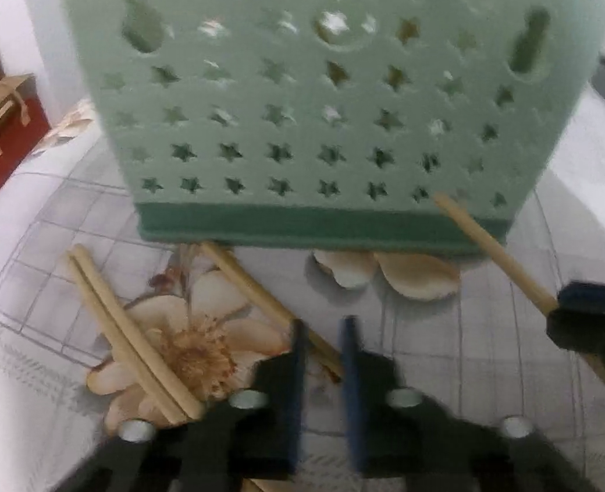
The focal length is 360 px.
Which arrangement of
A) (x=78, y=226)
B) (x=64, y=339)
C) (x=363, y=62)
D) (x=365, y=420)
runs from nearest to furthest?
(x=365, y=420)
(x=363, y=62)
(x=64, y=339)
(x=78, y=226)

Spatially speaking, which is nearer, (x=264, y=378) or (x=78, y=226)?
(x=264, y=378)

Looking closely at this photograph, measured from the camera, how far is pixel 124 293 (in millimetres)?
141

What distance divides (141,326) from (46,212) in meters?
0.101

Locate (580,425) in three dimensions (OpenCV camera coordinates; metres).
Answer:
(0.109, 0.072, 0.098)

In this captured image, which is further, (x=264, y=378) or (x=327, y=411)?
(x=327, y=411)

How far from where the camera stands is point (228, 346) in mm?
129

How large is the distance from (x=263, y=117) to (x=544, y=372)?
145mm

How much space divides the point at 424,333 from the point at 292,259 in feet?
0.207

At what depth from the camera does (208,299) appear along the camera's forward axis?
0.140 metres

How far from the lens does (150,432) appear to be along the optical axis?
0.219 feet

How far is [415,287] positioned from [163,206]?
4.48 inches

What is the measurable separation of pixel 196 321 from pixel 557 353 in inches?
5.89

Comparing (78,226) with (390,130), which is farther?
(78,226)

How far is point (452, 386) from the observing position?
0.115 metres

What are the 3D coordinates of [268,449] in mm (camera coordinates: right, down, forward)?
(-7, 42, 66)

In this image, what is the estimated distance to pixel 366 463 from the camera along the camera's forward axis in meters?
0.063

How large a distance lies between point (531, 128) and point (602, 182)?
0.509 feet

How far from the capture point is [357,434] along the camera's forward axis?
0.069 m

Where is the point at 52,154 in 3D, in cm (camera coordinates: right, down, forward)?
(-17.4, -6.3, 20.0)

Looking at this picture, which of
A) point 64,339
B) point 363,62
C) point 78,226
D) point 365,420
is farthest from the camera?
point 78,226

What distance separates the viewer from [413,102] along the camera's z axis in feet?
0.358

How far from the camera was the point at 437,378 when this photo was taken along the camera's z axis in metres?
0.118
